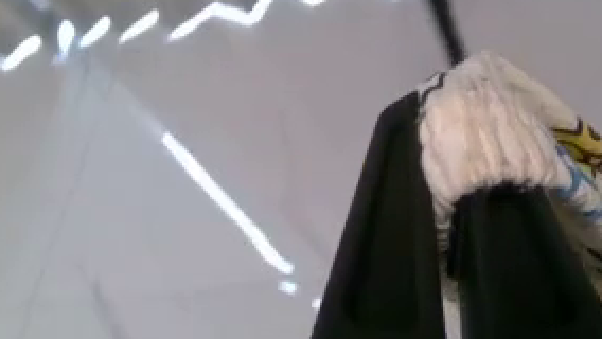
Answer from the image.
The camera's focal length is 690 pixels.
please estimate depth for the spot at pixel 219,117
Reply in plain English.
The spot at pixel 219,117 has a depth from the camera of 148 centimetres.

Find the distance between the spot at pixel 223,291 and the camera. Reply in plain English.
The camera is separated from the spot at pixel 223,291 by 126 centimetres.

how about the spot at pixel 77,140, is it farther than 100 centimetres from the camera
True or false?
True

